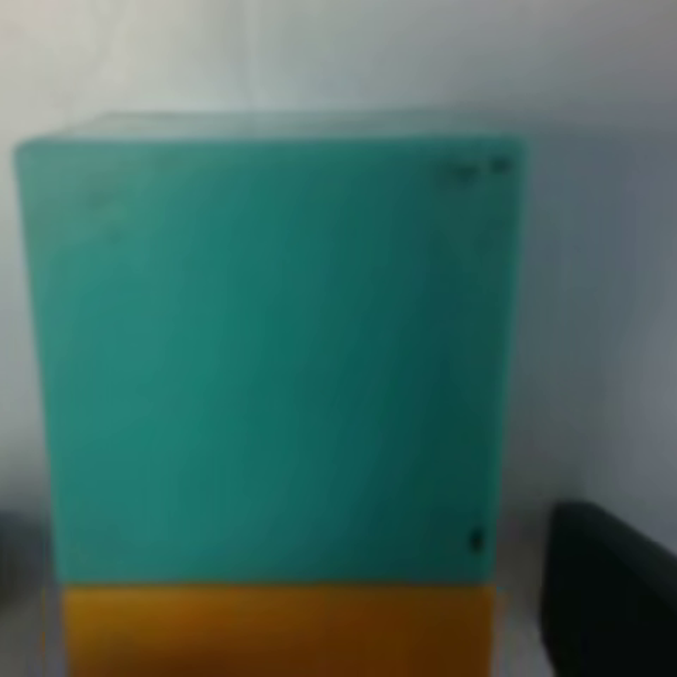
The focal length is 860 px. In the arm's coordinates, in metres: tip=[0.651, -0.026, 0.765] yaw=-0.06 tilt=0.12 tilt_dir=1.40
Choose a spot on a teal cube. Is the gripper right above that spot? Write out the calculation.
Teal cube: at (268, 354)
Going straight down, the gripper lands at: (246, 553)
Error right in the image ≈ 0.000 m
Error up in the image ≈ 0.037 m
Image right, in the arm's axes = (cos(yaw), sin(yaw)) = (cos(-0.06), sin(-0.06)) = (0.998, -0.060)
Image up, in the arm's axes = (-sin(yaw), cos(yaw)) = (0.060, 0.998)
Move = error right × image right + error up × image up = 0.000 × (0.998, -0.060) + 0.037 × (0.060, 0.998) = (0.002, 0.037) m
Goal = tip + move = (0.651, -0.026) + (0.002, 0.037) = (0.653, 0.011) m
Distance to move = √(0.002² + 0.037²) = 0.037 m
Lined up (within 0.02 m)? 0.037 ≥ 0.02, so no
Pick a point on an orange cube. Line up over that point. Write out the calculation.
Orange cube: at (274, 632)
Going straight down, the gripper lands at: (246, 553)
Error right in the image ≈ 0.001 m
Error up in the image ≈ 0.006 m (measured parallel to the ground, though from here the point appears below the landing spot)
Image right, in the arm's axes = (cos(yaw), sin(yaw)) = (cos(-0.06), sin(-0.06)) = (0.998, -0.060)
Image up, in the arm's axes = (-sin(yaw), cos(yaw)) = (0.060, 0.998)
Move = error right × image right + error up × image up = 0.001 × (0.998, -0.060) + 0.006 × (0.060, 0.998) = (0.001, 0.006) m
Goal = tip + move = (0.651, -0.026) + (0.001, 0.006) = (0.652, -0.020) m
Distance to move = √(0.001² + 0.006²) = 0.006 m
Lined up to begin with (within 0.02 m)? 0.006 < 0.02, so yes
